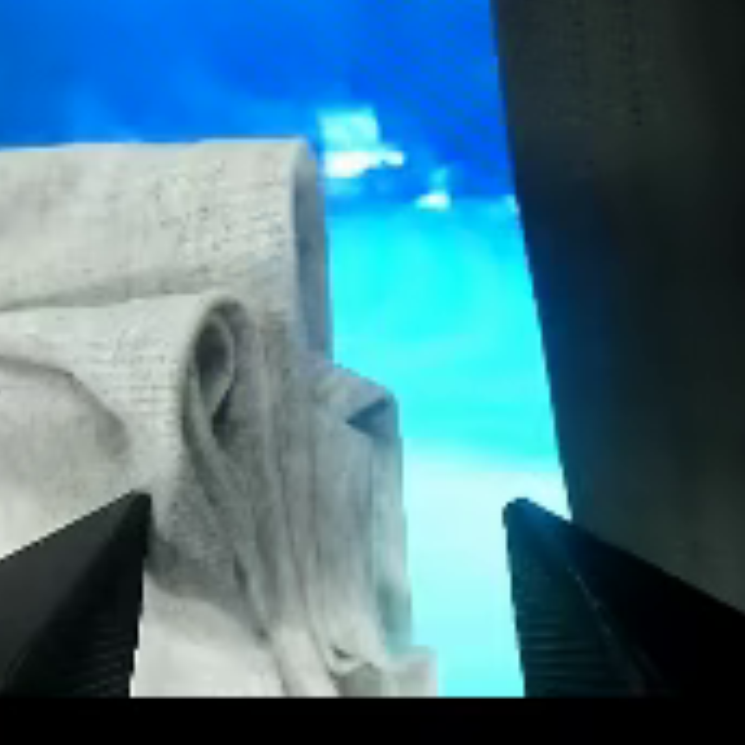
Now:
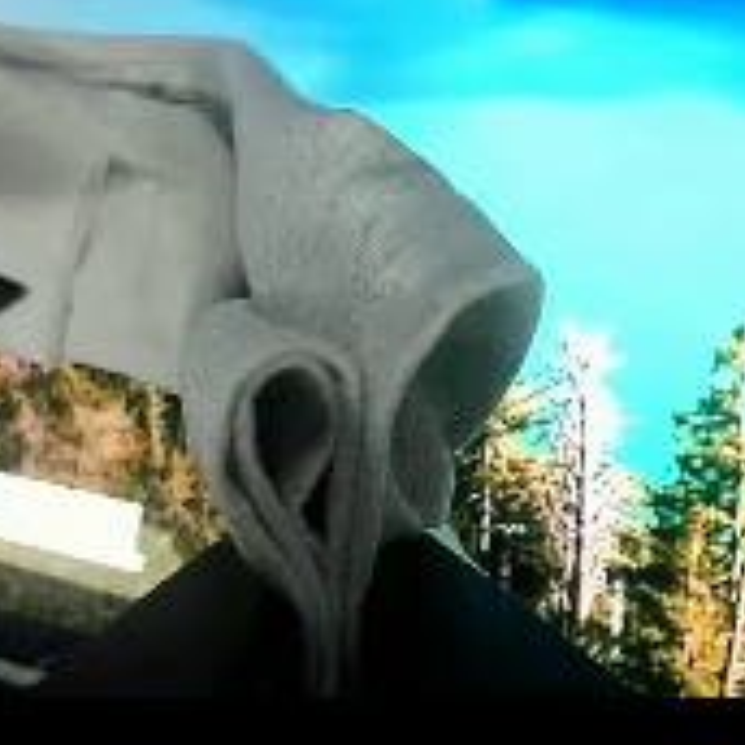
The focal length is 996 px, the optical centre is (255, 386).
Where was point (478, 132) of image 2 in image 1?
out of view
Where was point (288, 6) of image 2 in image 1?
out of view
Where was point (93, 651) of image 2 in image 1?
on the gripper
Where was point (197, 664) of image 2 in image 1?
on the gripper
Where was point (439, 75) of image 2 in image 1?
out of view
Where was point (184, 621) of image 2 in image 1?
on the gripper
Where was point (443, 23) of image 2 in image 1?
out of view
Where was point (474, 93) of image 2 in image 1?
out of view
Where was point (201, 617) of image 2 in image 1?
on the gripper
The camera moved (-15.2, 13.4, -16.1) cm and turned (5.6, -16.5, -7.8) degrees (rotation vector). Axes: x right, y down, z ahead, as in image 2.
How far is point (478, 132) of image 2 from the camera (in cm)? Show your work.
In image 1: out of view, so can't triangulate
Depth by eye: about 42.4 cm
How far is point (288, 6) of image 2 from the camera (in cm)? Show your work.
In image 1: out of view, so can't triangulate
Depth by eye: about 46.2 cm
